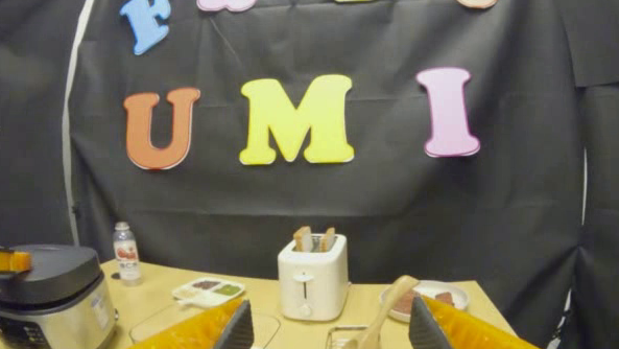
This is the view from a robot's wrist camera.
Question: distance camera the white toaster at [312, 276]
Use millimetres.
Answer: 634 millimetres.

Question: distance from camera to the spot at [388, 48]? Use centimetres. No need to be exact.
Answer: 100 centimetres.

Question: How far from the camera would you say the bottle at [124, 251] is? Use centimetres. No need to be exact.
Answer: 76 centimetres.

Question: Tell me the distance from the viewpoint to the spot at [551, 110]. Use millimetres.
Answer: 841 millimetres.

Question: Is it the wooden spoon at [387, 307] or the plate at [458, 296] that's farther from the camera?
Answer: The plate.

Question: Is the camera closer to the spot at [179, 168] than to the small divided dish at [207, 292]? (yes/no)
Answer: No.

